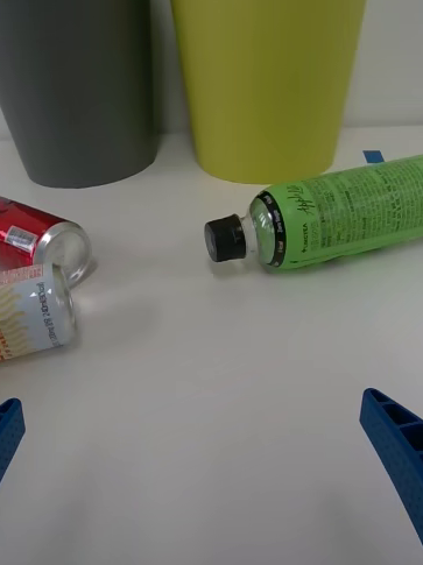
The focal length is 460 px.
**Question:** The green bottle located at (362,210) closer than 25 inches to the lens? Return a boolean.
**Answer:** true

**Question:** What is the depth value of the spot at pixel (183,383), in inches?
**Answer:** I'd estimate 10.5 inches.

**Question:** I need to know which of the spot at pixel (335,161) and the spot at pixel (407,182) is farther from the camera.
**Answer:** the spot at pixel (335,161)

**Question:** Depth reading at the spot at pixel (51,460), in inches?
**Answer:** It's about 9.1 inches away.

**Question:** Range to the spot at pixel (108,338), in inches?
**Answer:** Close to 11.8 inches.

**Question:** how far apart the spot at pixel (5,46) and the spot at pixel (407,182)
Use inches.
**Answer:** Roughly 14.0 inches.

